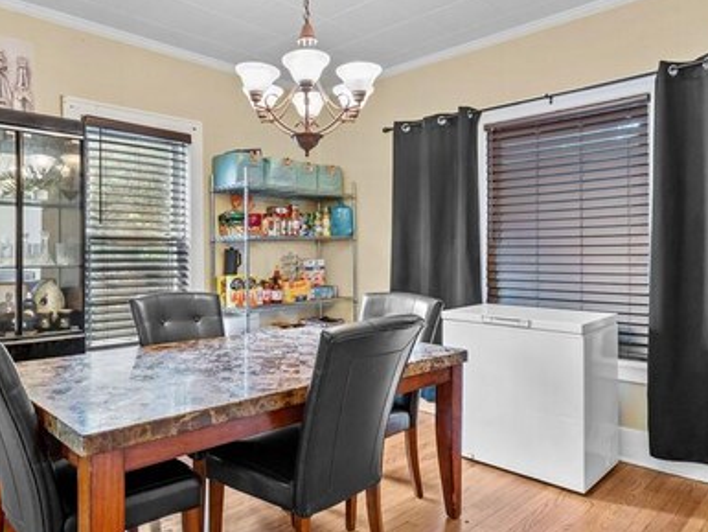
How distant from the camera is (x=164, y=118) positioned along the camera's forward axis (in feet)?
12.4

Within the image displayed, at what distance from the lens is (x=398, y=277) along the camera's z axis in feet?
14.0

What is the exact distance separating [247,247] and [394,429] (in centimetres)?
193

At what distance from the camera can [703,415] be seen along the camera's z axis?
3080mm

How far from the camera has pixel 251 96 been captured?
2.23m

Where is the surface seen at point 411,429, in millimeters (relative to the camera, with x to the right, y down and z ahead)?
(258, 777, 2740)

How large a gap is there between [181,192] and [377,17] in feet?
5.75

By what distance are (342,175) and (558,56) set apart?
5.84ft

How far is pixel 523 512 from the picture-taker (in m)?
2.73

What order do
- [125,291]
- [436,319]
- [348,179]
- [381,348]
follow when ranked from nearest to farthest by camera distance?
1. [381,348]
2. [436,319]
3. [125,291]
4. [348,179]

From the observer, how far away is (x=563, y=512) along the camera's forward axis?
2750mm

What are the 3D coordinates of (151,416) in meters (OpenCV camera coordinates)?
(-0.54, 0.40, 1.46)

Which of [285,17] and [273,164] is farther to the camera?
[273,164]

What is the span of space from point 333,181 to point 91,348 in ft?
7.32

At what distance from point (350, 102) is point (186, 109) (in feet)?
6.56

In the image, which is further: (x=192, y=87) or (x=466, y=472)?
(x=192, y=87)

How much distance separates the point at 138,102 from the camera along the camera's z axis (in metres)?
3.65

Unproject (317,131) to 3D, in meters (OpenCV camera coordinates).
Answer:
(-0.16, -0.56, 2.36)

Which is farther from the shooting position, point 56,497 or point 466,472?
point 466,472

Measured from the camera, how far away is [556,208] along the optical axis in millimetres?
3688

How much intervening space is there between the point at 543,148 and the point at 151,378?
2.86m

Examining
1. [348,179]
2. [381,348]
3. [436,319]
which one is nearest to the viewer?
[381,348]

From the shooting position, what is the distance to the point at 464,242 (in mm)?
3926
